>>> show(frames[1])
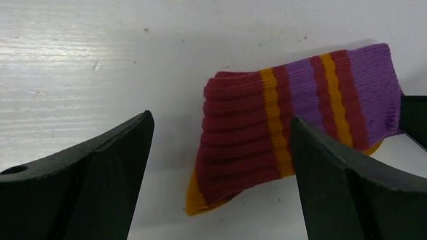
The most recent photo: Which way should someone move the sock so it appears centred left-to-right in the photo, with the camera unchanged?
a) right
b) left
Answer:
b)
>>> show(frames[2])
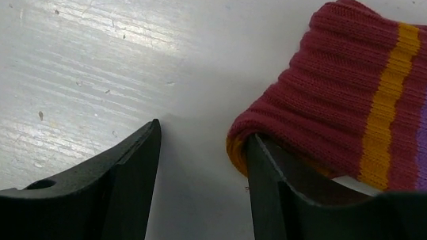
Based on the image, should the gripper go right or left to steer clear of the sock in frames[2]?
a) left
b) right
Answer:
a)
